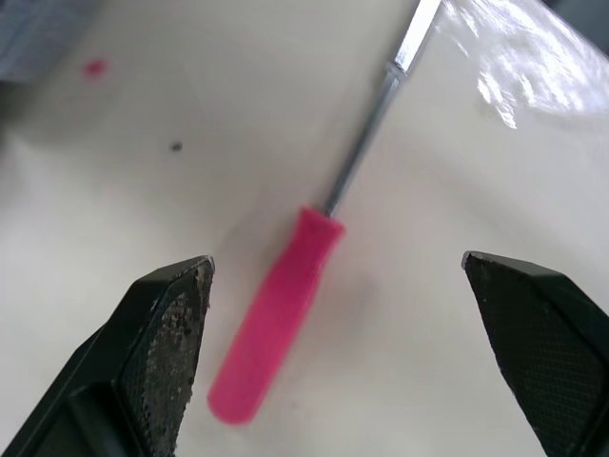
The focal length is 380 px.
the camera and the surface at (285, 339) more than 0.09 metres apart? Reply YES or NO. YES
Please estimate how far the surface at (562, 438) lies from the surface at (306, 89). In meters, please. About 0.122 metres, straight-line.
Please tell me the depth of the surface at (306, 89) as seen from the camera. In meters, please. Roughly 0.136 metres from the viewpoint.
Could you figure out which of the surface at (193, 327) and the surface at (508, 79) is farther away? The surface at (508, 79), by depth.
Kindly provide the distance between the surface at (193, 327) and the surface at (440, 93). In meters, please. ~0.113 metres
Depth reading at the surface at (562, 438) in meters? Maybe 0.066 metres.
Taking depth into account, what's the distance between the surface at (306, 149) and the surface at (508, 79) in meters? Around 0.076 metres, point to point.
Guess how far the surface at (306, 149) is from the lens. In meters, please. Maybe 0.138 metres.
